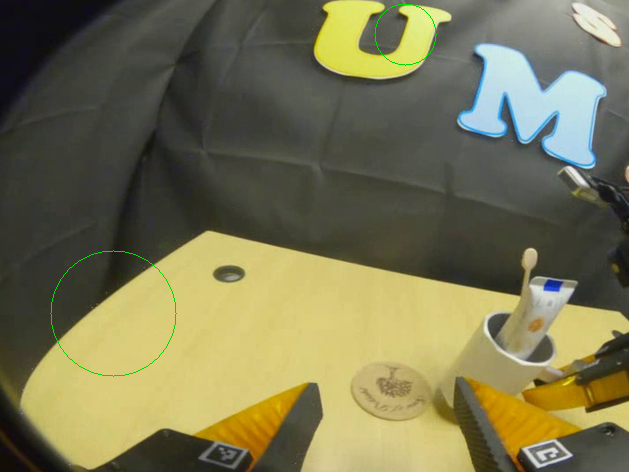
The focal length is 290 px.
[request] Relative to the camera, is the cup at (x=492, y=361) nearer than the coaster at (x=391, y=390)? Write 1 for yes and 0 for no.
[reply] 1
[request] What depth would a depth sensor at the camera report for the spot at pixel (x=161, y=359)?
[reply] roughly 30.7 centimetres
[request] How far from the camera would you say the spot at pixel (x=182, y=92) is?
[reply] roughly 76.7 centimetres
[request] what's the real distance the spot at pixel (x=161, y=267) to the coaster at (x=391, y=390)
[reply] roughly 48.6 centimetres
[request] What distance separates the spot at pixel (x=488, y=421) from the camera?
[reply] roughly 7.3 centimetres
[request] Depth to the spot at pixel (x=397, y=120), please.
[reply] roughly 66.4 centimetres
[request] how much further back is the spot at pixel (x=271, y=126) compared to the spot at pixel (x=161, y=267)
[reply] roughly 22.8 centimetres
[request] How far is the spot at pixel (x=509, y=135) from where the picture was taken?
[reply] roughly 58.1 centimetres
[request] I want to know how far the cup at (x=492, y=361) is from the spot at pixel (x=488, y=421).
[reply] roughly 16.3 centimetres
